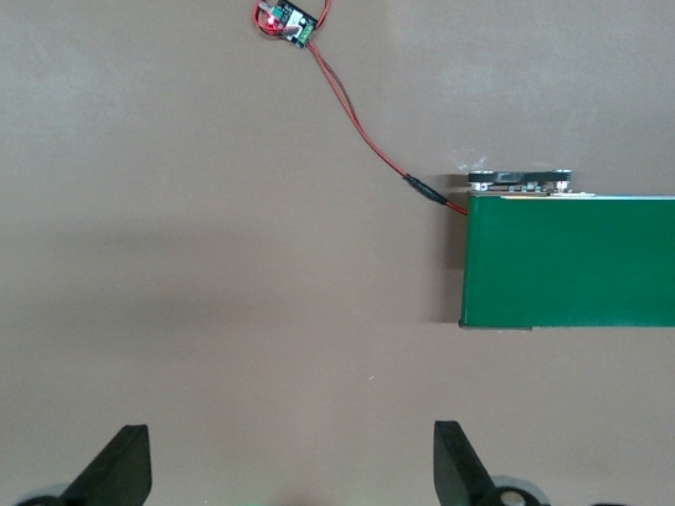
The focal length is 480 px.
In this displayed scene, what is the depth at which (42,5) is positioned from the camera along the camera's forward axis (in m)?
0.531

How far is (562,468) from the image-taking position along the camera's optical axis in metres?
0.681

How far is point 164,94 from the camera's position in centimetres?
55.6

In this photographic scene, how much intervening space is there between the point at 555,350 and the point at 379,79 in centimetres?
41.4

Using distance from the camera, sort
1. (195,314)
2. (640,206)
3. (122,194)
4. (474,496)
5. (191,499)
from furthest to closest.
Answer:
(191,499)
(195,314)
(122,194)
(640,206)
(474,496)

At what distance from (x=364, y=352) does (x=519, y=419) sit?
9.29 inches

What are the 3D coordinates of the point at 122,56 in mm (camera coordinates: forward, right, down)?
(545, -249, -227)

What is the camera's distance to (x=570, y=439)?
2.197ft

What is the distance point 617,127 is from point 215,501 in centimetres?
72.8

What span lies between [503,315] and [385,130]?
9.96 inches

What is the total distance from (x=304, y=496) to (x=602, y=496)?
1.399ft

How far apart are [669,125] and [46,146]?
2.437 ft

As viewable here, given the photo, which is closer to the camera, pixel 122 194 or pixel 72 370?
pixel 122 194

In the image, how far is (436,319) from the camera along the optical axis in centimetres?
62.6

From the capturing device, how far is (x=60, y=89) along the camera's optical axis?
1.814 feet

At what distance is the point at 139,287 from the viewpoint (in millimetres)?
611

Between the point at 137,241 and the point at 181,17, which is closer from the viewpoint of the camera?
the point at 181,17

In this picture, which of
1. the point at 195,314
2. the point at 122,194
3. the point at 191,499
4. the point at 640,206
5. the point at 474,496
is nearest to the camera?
the point at 474,496

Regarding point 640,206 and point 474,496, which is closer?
point 474,496

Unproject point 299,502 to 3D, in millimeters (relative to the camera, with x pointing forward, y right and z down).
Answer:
(690, -55, 361)

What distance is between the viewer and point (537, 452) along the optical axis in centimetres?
67.4

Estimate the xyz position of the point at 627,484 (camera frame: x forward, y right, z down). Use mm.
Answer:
(687, 411, 328)

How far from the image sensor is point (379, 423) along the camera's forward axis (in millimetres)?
661
